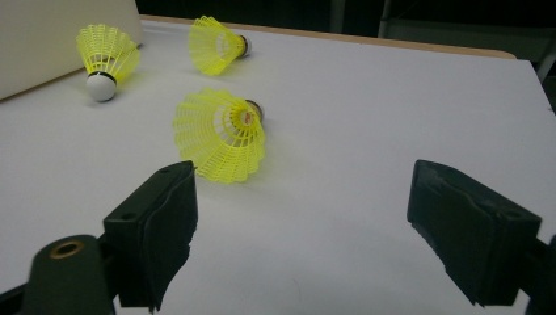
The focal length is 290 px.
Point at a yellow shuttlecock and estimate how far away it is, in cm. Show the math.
Position in the image: (219, 139)
Edge pixels: (218, 91), (218, 180)
Size in the image = 180 - 91 = 89 px
True size: about 6.2 cm
Depth = focal length * true size / size in the image = 290 * 6.2 / 89 = 20.2 cm
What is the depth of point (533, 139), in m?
0.225
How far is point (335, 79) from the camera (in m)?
0.325
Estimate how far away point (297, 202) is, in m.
0.183
